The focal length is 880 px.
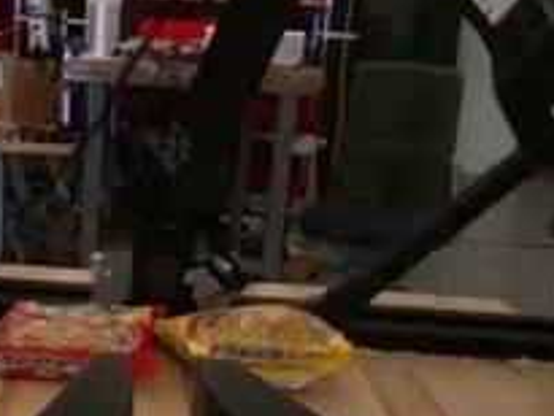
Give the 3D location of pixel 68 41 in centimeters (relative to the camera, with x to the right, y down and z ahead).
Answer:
(-66.8, -53.3, 275.8)

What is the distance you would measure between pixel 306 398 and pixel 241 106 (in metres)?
0.23

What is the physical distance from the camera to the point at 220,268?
0.78 metres

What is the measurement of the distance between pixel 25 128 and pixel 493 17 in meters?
2.57

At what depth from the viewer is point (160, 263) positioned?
749 millimetres

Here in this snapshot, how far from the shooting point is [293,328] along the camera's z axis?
2.215ft

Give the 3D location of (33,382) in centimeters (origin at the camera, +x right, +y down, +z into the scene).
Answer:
(-18.0, 13.0, 62.7)

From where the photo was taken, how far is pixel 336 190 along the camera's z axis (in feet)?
11.88

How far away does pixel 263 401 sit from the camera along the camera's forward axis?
0.09 meters

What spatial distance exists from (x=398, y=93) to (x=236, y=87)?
298.6cm

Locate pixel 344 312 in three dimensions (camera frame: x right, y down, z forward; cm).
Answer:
(5.7, 9.5, 82.0)

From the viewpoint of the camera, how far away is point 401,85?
3604mm

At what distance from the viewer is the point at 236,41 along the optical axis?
65.4 centimetres

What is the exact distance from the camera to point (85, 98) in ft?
9.14

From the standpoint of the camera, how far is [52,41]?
109.24 inches
